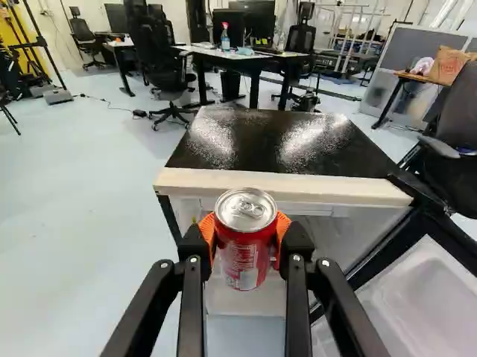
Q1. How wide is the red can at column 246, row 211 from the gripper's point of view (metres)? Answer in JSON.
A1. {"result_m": 0.049}

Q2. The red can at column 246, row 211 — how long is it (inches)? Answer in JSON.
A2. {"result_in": 4.4}

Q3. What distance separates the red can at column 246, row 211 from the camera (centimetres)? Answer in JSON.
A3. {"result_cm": 16.3}

